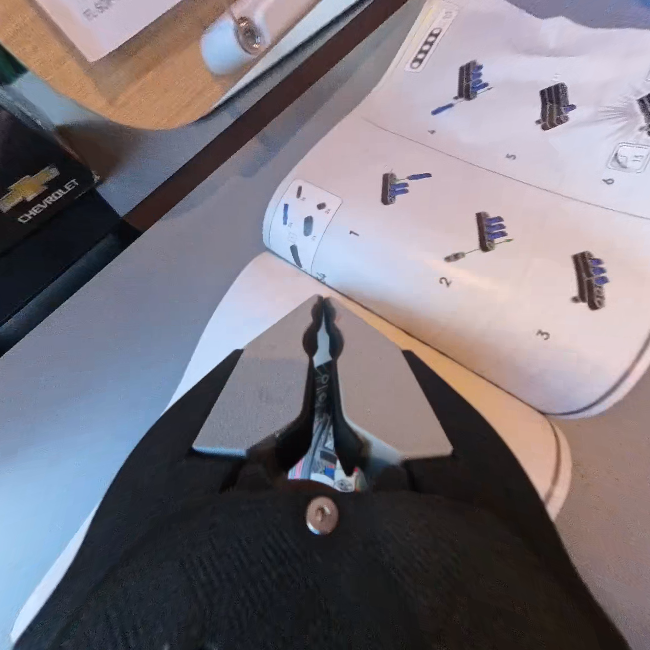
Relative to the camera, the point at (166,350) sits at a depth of eighteen centimetres.
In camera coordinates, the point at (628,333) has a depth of thirteen centimetres.
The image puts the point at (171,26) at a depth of twelve centimetres.
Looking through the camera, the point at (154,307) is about eighteen centimetres away.
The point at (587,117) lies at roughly sixteen centimetres from the camera.
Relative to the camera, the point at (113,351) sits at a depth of eighteen centimetres.
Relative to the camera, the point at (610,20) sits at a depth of twenty centimetres.
